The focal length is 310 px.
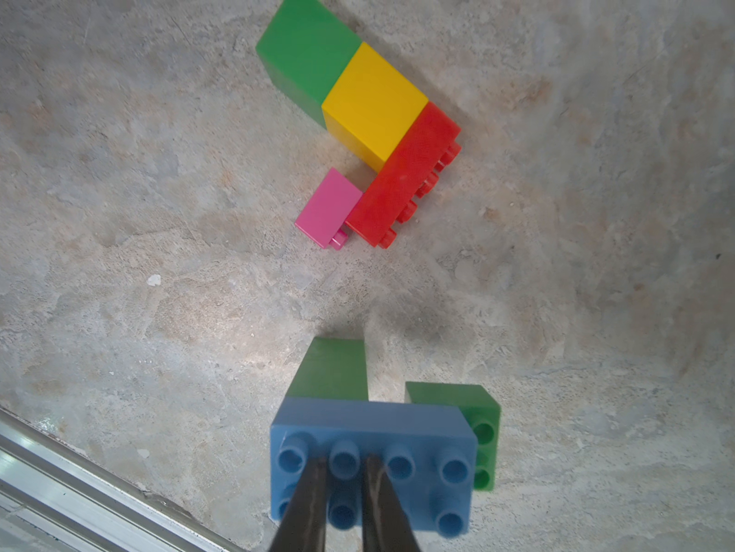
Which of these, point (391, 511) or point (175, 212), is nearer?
point (391, 511)

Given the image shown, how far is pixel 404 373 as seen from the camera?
19.0 centimetres

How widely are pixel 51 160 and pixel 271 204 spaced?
5.45 inches

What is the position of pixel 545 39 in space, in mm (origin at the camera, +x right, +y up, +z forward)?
(94, 117, 179)

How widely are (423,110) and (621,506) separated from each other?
0.250 metres

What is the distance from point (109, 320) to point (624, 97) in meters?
0.324

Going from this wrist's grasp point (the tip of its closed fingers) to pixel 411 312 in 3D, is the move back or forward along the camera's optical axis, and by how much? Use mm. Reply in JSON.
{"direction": "forward", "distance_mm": 95}

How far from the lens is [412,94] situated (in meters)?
0.147

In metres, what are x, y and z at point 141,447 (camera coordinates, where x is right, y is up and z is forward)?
(-0.153, -0.108, 0.192)

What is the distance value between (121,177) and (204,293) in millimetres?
82

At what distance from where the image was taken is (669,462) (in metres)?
0.198

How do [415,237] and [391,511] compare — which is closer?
[391,511]

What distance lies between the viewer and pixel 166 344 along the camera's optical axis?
0.186m

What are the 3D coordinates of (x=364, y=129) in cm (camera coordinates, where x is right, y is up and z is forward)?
(-0.2, 6.3, 14.8)

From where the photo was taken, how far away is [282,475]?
0.086 metres

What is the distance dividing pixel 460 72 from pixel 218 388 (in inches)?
8.88

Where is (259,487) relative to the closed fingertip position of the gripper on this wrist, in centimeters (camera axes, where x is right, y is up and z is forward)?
(-6.5, -7.6, 10.2)

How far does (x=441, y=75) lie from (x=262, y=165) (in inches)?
4.35

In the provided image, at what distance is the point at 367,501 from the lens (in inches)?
2.95

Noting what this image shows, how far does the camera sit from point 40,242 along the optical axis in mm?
180

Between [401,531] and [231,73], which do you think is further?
[231,73]

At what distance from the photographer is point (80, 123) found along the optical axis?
0.176 meters

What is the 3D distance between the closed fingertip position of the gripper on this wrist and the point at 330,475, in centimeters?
0.9

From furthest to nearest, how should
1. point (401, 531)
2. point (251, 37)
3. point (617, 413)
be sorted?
point (617, 413) → point (251, 37) → point (401, 531)

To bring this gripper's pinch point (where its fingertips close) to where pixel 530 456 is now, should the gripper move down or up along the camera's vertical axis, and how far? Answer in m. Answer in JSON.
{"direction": "down", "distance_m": 0.050}

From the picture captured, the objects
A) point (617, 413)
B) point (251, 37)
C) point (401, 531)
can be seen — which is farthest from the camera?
point (617, 413)

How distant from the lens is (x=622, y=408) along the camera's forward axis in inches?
7.68
